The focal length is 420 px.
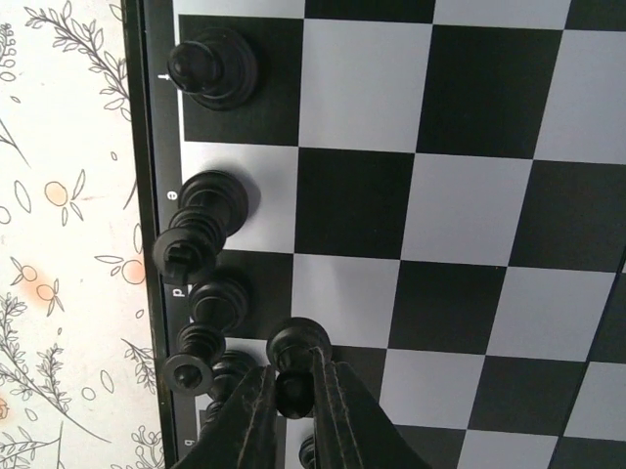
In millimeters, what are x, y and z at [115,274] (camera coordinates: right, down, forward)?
(-71, 14, 148)

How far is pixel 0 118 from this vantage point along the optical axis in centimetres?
12.9

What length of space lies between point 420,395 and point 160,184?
0.356 feet

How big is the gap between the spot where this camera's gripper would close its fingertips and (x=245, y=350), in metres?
0.048

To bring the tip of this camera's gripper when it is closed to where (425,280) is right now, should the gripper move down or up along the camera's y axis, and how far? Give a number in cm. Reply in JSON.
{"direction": "up", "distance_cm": 2.1}

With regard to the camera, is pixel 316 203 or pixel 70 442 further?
pixel 70 442

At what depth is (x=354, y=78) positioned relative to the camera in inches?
4.30

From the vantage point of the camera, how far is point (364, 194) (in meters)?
0.120

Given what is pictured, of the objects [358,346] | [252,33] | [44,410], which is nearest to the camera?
[252,33]

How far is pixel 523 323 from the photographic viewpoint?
0.133m

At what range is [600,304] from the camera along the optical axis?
13.0cm

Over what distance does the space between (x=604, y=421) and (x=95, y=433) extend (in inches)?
7.74

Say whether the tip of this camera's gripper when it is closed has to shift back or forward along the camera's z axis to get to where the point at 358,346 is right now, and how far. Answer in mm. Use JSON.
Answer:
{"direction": "forward", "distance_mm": 42}

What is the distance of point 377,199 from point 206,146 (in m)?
0.050

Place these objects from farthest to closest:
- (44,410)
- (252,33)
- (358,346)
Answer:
(44,410) → (358,346) → (252,33)

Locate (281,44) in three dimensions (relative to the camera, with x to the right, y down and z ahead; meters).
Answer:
(-0.008, -0.048, 0.107)

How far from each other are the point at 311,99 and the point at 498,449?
137 mm

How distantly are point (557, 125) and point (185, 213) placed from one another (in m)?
0.098

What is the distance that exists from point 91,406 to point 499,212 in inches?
6.78

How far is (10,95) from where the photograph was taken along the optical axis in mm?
127

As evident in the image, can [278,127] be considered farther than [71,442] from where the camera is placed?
No

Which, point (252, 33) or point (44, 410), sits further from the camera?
point (44, 410)

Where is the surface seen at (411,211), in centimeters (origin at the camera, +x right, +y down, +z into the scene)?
(2.8, -0.7, 12.1)

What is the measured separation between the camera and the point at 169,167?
4.63 inches

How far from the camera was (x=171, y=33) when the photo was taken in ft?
0.348

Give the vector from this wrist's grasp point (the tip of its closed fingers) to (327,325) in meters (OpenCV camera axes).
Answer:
(0.007, -0.006, 0.039)

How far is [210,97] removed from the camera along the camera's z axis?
10.1 cm
